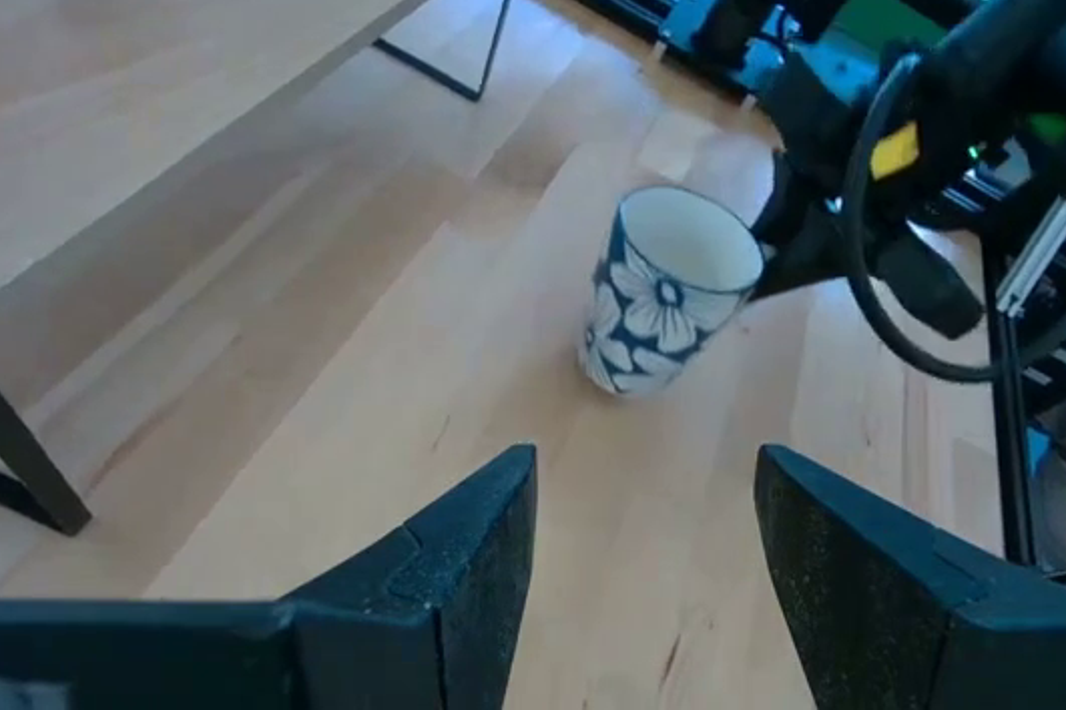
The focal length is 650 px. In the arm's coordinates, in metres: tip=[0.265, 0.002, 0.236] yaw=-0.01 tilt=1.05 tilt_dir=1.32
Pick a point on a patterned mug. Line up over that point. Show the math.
Patterned mug: pixel (651, 327)
Spot straight below the gripper: (402, 705)
Gap right in the image ≈ 0.090 m
Gap up in the image ≈ 0.176 m
Image right, in the arm's axes = (cos(yaw), sin(yaw)) = (cos(-0.01), sin(-0.01)) = (1.000, -0.010)
Image up, in the arm's axes = (-sin(yaw), cos(yaw)) = (0.010, 1.000)
Move = gap right × image right + gap up × image up = 0.090 × (1.000, -0.010) + 0.176 × (0.010, 1.000) = (0.092, 0.175) m
Target = tip + move = (0.265, 0.002) + (0.092, 0.175) = (0.357, 0.177) m
Length of the move = √(0.092² + 0.175²) = 0.198 m
Lined up before moving (within 0.02 m)? 0.198 ≥ 0.02, so no
